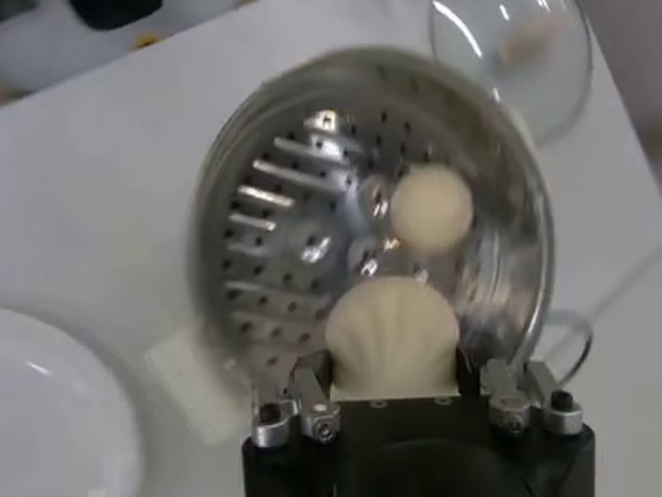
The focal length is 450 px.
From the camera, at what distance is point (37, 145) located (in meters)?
0.453

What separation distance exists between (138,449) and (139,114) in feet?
1.129

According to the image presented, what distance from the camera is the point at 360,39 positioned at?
54.7 cm

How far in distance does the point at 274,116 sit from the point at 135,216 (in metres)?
0.206

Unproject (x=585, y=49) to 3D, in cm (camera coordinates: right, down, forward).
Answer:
(38.8, -30.3, 64.4)

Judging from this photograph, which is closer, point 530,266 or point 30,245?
point 530,266

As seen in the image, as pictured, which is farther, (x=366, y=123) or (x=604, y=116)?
(x=604, y=116)

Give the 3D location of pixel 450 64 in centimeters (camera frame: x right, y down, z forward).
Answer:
(15.9, -24.2, 57.6)

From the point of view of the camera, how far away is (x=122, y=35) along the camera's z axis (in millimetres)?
944

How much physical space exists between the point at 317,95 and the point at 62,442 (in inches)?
16.16

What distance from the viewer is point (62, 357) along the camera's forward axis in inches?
17.65

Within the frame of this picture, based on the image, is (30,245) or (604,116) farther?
(604,116)

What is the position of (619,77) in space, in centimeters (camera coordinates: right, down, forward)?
(64.2, -38.0, 93.3)

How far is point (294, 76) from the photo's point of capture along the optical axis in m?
0.309

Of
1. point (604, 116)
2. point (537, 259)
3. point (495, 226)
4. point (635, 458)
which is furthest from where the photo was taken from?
point (604, 116)

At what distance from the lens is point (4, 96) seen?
0.963 m

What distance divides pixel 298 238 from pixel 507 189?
19.5cm

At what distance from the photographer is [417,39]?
22.48 inches

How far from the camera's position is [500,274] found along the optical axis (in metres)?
0.412

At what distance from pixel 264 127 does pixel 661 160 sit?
37.36 inches

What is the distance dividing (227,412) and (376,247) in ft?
0.871

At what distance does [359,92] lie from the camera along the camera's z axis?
389 millimetres

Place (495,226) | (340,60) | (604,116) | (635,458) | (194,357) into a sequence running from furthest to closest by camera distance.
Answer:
(604,116) → (635,458) → (194,357) → (495,226) → (340,60)
